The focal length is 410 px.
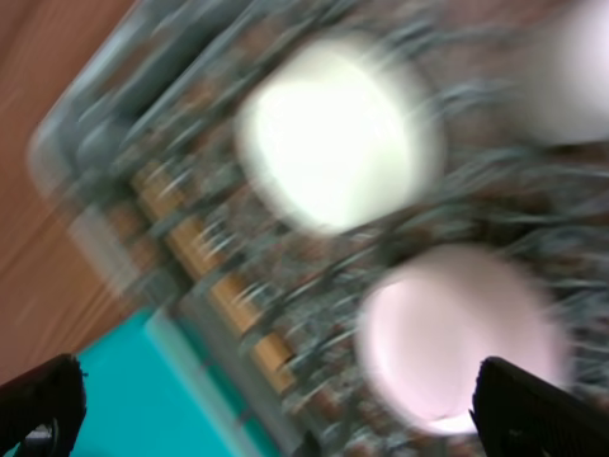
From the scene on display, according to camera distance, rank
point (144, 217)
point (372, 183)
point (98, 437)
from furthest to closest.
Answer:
point (98, 437) > point (144, 217) > point (372, 183)

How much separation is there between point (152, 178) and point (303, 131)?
8.12 inches

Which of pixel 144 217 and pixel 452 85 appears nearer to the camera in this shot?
pixel 452 85

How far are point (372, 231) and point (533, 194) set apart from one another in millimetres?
115

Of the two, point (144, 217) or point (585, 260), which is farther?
point (144, 217)

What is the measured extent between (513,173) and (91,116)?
31.7cm

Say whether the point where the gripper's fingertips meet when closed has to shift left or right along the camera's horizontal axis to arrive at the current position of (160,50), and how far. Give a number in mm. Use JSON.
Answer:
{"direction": "left", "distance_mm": 100}

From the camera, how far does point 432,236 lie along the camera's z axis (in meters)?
0.32

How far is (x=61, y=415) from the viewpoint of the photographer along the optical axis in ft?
0.27

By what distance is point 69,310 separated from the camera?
478 mm

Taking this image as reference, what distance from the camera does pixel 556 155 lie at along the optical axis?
0.932 feet

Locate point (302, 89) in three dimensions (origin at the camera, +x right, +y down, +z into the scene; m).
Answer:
(-0.001, -0.072, 0.214)

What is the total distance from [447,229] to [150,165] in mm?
262

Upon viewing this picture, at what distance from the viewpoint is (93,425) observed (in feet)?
1.66

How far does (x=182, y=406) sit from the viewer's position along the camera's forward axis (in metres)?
0.45

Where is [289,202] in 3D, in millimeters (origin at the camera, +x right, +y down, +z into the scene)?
(-10, -17, 264)

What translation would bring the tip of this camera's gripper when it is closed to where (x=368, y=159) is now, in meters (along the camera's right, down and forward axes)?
(0.039, -0.071, 0.123)

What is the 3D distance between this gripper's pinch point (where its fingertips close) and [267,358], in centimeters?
28.7

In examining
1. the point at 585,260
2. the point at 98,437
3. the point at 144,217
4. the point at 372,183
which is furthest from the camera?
the point at 98,437

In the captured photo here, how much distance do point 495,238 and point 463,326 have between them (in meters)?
0.11

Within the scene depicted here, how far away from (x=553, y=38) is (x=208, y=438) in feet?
1.52

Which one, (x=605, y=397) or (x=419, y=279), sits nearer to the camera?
(x=419, y=279)

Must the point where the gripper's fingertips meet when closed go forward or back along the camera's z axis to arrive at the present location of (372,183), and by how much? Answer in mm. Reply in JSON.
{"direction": "forward", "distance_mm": 130}

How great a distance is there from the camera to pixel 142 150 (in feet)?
1.22

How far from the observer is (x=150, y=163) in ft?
1.22

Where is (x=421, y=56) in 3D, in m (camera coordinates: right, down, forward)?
(0.083, -0.123, 0.297)

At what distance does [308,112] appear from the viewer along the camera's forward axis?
0.699 feet
